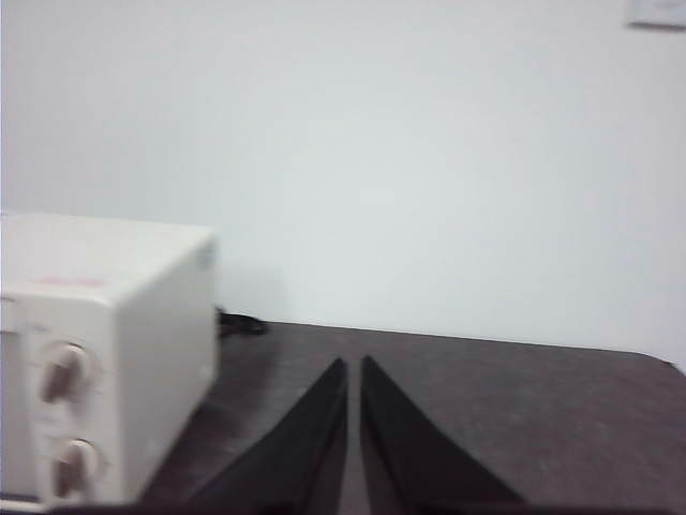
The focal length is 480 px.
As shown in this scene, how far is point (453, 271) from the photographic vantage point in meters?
0.737

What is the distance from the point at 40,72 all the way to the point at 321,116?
0.400m

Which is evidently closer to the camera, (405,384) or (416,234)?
(405,384)

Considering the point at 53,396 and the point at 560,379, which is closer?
the point at 53,396

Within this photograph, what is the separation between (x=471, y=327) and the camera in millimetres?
761

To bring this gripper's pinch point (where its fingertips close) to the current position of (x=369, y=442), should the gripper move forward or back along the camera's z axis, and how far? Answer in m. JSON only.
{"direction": "back", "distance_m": 0.022}

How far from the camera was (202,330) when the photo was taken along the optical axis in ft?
1.565

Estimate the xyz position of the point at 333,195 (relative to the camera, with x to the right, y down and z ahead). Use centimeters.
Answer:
(-2.6, -8.9, 71.2)

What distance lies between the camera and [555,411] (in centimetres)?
59.3

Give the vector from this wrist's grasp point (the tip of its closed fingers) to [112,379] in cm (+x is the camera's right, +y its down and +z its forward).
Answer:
(-16.1, 5.3, 20.1)

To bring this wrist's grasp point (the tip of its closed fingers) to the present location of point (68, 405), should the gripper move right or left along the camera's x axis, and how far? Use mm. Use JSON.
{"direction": "left", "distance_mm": 194}

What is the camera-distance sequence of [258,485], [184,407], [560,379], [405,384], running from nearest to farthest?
1. [258,485]
2. [184,407]
3. [405,384]
4. [560,379]

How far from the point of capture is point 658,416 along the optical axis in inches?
23.53

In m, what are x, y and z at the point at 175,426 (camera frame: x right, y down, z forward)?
(-0.158, 0.153, 0.436)

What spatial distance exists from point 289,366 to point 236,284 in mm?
180

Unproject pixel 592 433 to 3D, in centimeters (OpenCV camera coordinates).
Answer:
(27.5, 20.3, 55.5)

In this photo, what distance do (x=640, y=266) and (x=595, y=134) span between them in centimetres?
21.2

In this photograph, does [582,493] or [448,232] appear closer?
[582,493]

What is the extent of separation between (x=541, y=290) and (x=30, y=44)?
2.683 feet

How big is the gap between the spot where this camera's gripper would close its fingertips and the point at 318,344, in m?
0.595

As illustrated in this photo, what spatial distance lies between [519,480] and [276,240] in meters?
0.451

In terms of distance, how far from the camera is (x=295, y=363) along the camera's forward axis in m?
0.655

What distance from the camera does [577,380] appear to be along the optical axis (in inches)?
26.42

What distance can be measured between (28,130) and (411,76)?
1.823 feet

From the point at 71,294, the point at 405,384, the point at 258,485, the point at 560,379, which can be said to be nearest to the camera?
the point at 258,485

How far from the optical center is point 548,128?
675 millimetres

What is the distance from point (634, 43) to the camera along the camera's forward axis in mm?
640
